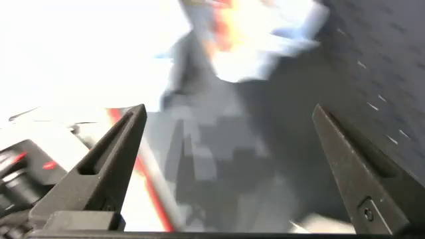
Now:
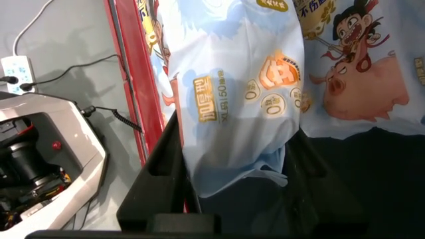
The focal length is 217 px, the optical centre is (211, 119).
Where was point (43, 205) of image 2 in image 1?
hidden
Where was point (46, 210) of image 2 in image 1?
hidden
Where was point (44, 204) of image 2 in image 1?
hidden
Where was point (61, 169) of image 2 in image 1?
hidden
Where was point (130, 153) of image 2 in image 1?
hidden
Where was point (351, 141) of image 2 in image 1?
[270, 79]
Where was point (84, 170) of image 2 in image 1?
hidden
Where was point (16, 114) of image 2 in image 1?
[4, 146]
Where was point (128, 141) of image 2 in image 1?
hidden
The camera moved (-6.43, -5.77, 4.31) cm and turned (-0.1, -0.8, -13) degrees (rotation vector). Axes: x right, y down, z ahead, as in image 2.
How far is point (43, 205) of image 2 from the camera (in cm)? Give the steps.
Same point in image 1: hidden, so can't triangulate
Depth by eye ~ 75.8 cm
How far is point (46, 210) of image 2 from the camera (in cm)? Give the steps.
Same point in image 1: hidden, so can't triangulate
Depth by eye ~ 72.2 cm
